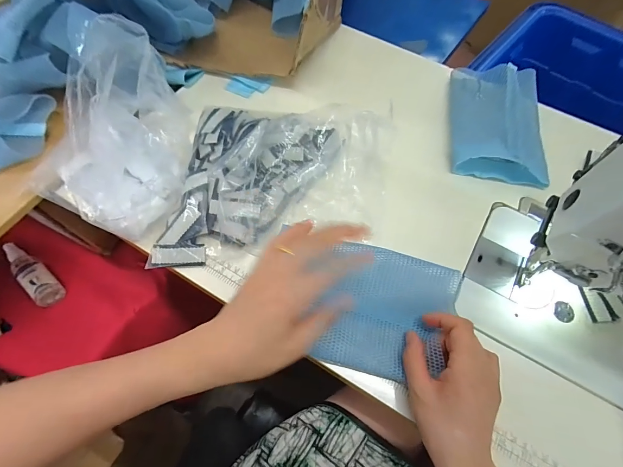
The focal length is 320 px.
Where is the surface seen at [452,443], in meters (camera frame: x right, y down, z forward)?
(0.116, 0.173, 0.251)

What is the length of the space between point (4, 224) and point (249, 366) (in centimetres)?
36.9

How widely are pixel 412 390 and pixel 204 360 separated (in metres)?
0.190

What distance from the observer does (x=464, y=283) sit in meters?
0.373

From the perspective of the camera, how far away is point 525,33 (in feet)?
2.721

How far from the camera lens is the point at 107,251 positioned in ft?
1.793

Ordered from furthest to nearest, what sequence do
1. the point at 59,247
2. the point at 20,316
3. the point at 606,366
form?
the point at 59,247 → the point at 20,316 → the point at 606,366

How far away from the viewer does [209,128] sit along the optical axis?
438mm

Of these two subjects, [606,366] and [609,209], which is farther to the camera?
[606,366]

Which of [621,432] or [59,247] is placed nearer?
[621,432]

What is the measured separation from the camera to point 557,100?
0.900 meters

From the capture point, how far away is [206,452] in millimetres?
541

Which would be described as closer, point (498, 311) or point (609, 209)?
point (609, 209)

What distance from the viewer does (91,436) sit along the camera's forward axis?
235 mm

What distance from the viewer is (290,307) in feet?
0.798

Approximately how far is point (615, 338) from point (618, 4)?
138.4 cm

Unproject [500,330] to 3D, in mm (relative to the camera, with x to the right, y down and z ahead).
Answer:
(217, 112, 353)

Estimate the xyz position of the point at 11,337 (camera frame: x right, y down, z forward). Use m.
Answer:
(-0.442, 0.154, 0.482)

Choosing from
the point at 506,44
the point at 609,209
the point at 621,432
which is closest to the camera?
the point at 609,209

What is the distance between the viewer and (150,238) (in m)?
0.380

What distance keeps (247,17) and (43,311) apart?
597 millimetres

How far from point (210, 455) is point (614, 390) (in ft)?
1.906

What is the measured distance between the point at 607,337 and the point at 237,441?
0.565 meters
